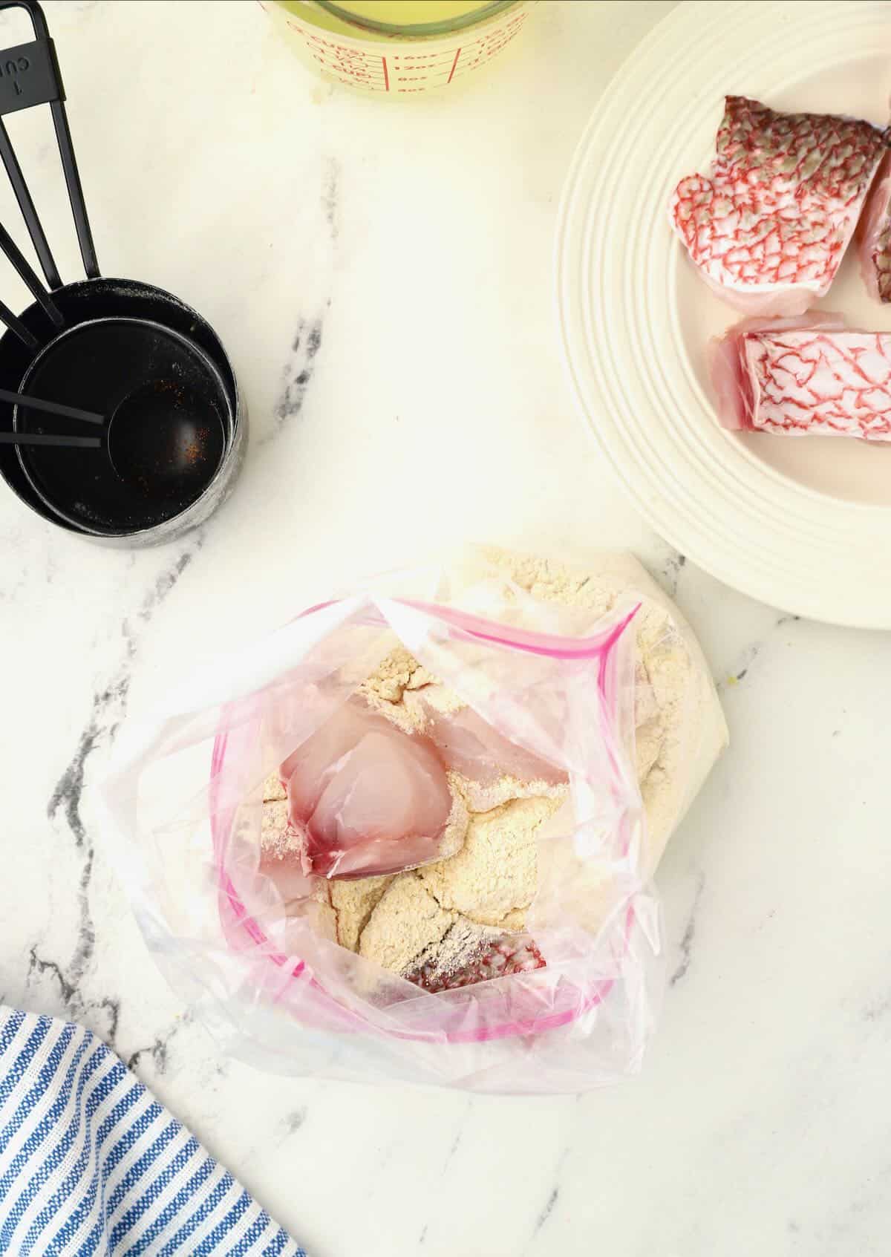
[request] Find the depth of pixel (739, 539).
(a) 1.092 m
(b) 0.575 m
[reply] b
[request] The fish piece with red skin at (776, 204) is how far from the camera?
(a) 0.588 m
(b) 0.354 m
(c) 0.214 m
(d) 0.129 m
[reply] a
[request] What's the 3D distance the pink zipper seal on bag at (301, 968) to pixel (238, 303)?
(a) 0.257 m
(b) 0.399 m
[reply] a
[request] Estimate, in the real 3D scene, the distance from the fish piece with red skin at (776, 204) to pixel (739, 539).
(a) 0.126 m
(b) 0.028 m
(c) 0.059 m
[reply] a
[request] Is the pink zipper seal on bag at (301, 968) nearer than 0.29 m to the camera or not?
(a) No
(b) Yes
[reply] a
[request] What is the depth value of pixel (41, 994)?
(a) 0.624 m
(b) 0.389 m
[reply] a
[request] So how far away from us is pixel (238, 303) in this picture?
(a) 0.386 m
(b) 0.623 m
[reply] b
